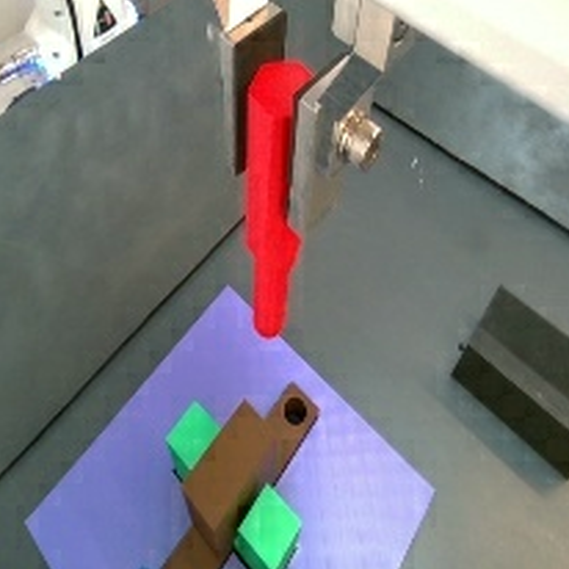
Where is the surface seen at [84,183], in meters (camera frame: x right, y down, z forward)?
(-0.205, -0.078, 0.426)

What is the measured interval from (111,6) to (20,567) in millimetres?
499

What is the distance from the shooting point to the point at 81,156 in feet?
1.39

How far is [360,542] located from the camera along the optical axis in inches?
13.21

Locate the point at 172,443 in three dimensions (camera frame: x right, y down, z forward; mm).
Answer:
(-80, 85, 305)

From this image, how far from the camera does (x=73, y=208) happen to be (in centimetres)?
42.0

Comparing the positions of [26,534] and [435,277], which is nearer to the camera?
[26,534]

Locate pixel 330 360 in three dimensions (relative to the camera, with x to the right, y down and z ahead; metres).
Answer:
(0.048, 0.060, 0.466)

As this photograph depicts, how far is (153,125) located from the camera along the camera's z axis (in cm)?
46.8

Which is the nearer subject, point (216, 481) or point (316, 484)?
point (216, 481)

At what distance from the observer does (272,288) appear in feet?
0.59

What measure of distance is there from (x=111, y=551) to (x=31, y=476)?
13.1cm

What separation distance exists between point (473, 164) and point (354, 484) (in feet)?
1.31

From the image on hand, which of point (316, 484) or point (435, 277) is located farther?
point (435, 277)

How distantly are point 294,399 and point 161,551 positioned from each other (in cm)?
13.8

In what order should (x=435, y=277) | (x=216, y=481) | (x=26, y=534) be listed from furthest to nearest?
1. (x=435, y=277)
2. (x=26, y=534)
3. (x=216, y=481)

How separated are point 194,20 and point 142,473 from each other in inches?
14.85

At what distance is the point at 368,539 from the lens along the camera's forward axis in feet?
1.11

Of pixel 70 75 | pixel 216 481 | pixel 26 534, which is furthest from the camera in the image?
pixel 70 75

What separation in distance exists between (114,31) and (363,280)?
1.353 feet

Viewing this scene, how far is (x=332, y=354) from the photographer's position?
469mm

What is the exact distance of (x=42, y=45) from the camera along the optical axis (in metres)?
0.53

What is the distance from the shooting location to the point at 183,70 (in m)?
0.49
